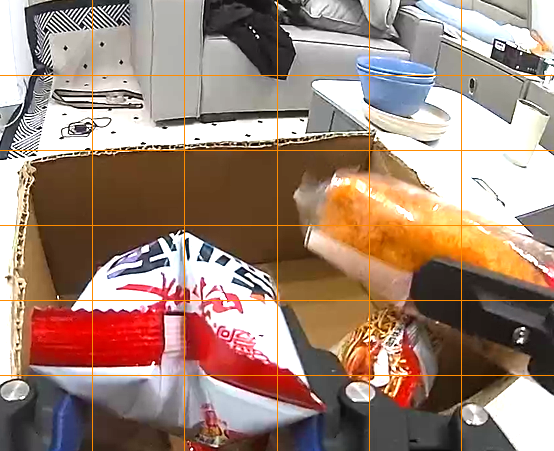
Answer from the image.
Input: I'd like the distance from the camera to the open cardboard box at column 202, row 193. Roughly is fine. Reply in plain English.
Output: In camera coordinates, the open cardboard box at column 202, row 193 has a depth of 28 cm.
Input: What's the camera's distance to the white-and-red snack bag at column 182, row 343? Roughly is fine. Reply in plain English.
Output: Seen from the camera, the white-and-red snack bag at column 182, row 343 lies at a depth of 8 cm.
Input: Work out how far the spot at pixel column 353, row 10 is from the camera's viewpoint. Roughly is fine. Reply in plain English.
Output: The range from the camera to the spot at pixel column 353, row 10 is 212 cm.
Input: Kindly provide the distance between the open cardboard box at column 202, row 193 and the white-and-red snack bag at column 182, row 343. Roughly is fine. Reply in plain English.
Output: Going straight from the open cardboard box at column 202, row 193 to the white-and-red snack bag at column 182, row 343 covers 20 cm.
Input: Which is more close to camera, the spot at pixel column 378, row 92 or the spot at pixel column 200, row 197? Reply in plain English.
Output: In the comparison between the spot at pixel column 378, row 92 and the spot at pixel column 200, row 197, the closer to the camera is the spot at pixel column 200, row 197.
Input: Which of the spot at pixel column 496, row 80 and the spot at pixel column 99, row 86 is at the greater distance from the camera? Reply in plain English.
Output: Of the spot at pixel column 496, row 80 and the spot at pixel column 99, row 86, the more remote from the camera is the spot at pixel column 99, row 86.
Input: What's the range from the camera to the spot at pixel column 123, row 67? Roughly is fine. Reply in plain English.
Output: The distance from the camera to the spot at pixel column 123, row 67 is 224 cm.
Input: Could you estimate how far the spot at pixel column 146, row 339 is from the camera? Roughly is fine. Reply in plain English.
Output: The depth of the spot at pixel column 146, row 339 is 8 cm.
